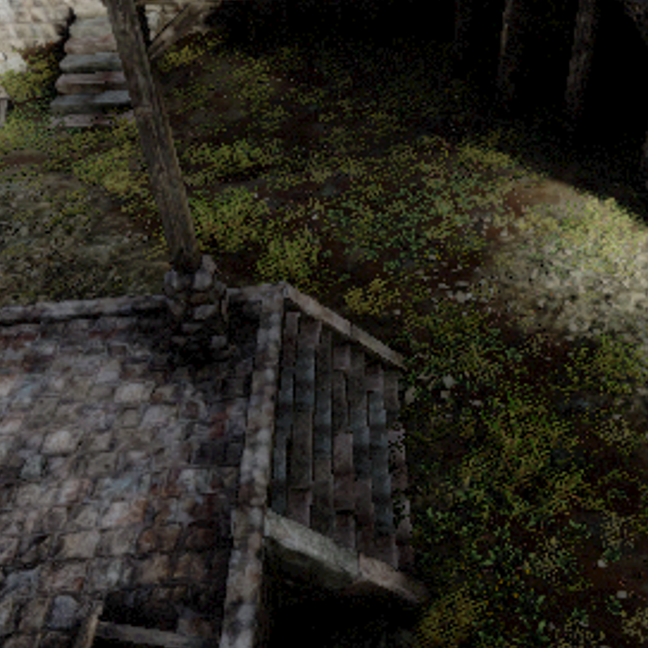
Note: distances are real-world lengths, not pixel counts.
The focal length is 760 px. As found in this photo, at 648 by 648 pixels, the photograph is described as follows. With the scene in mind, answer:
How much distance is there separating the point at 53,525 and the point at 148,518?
98 cm

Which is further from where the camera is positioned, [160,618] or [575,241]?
[575,241]

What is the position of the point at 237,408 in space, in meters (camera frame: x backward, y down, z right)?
(-9.45, 0.93, -0.99)

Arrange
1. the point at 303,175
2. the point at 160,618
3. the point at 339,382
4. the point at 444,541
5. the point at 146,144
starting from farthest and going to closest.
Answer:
the point at 303,175 > the point at 339,382 > the point at 444,541 > the point at 146,144 > the point at 160,618

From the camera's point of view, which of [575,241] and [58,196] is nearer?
[575,241]

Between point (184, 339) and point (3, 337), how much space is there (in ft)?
9.16

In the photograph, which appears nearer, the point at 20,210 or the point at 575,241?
the point at 575,241

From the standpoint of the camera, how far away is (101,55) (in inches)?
822

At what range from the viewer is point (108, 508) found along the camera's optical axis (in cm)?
862

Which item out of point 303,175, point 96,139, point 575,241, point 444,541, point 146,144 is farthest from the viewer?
point 96,139

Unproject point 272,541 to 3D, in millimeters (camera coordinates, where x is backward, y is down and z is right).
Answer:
(-8113, 2085, -467)

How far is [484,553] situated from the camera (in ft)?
30.8

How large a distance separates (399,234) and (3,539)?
8345mm

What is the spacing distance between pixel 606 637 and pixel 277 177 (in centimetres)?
1120

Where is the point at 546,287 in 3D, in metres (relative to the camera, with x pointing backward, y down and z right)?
(-12.79, -0.67, 3.82)

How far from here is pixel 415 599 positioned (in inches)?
350

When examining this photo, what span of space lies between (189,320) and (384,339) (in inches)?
145

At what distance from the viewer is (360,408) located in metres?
10.6

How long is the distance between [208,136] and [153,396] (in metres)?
11.2

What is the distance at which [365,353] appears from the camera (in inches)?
452

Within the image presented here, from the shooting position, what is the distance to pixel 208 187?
16700 millimetres

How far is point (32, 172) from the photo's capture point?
17.6m

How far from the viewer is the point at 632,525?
933 centimetres
